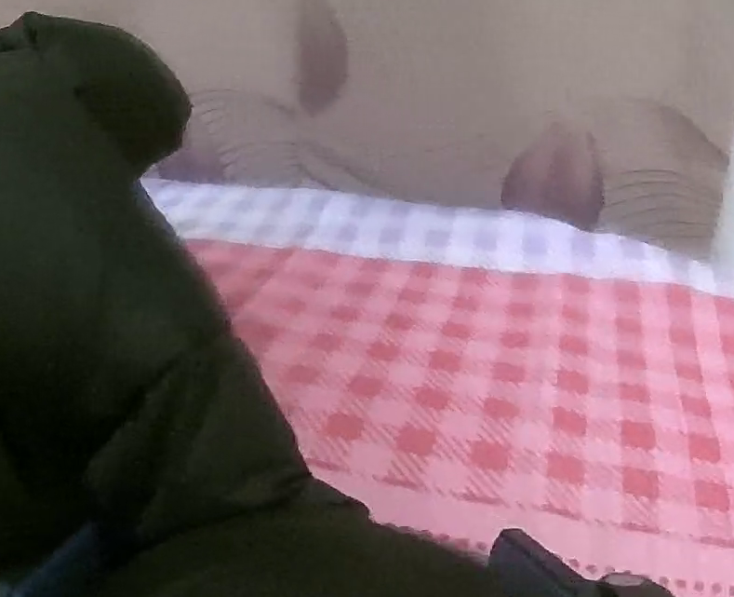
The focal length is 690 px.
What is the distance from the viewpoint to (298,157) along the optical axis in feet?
1.241

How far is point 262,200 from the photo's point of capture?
35.5 centimetres

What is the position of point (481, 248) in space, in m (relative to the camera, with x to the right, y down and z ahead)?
(0.054, -0.024, 0.324)

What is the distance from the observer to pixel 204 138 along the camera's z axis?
393mm

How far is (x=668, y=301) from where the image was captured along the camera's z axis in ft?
0.960

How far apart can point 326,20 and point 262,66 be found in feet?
0.152

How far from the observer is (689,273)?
31.1 centimetres

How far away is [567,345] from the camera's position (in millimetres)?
266

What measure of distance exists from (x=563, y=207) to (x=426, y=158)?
0.242 feet

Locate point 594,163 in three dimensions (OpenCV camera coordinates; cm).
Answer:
(11.4, -6.9, 33.1)

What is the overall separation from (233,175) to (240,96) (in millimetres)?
47

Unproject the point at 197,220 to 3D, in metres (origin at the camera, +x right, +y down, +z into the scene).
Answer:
(-0.084, -0.040, 0.340)

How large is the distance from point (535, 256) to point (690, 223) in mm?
89

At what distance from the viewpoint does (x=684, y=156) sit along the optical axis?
1.051ft

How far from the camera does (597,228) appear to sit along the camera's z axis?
0.343 meters

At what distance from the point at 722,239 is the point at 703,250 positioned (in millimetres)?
12

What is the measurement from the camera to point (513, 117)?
1.104ft

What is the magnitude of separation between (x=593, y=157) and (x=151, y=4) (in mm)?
252
